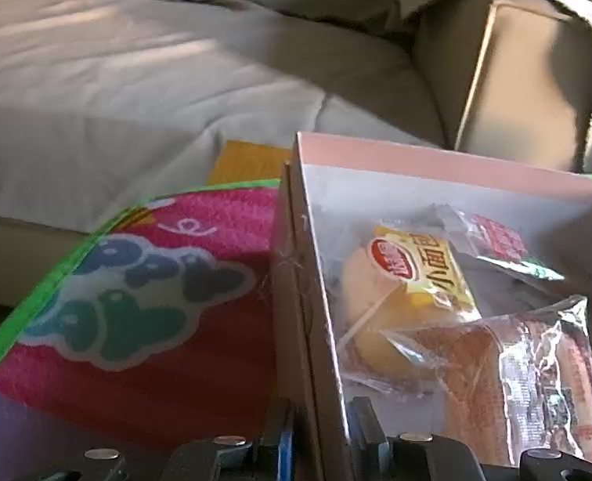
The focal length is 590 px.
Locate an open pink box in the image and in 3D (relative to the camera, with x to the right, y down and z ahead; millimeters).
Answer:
(471,166), at (84, -36, 273)

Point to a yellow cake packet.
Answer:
(409, 280)

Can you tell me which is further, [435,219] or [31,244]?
[31,244]

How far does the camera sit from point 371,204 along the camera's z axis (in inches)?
10.75

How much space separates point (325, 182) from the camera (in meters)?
0.27

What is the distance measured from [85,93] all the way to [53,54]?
13.1cm

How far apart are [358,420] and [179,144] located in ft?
1.93

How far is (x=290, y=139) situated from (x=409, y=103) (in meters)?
0.20

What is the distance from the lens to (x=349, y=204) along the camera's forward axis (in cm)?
27.2

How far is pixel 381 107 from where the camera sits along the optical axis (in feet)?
2.45

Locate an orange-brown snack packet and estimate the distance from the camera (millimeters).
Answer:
(518, 390), 170 millimeters

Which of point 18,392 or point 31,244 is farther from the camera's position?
point 31,244

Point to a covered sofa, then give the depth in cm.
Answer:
[41,84], 68.0 cm

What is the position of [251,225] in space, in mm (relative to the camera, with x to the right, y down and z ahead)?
(-23, -8, 304)

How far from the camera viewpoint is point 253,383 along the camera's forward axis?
21.7 cm

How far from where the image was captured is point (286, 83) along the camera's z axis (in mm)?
758

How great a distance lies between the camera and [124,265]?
10.28 inches

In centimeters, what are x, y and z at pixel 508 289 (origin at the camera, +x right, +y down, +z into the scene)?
(9.4, 2.1, 24.9)

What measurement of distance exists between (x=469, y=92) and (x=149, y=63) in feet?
1.35

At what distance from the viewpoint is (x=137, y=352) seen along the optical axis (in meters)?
0.22

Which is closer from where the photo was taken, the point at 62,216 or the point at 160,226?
the point at 160,226
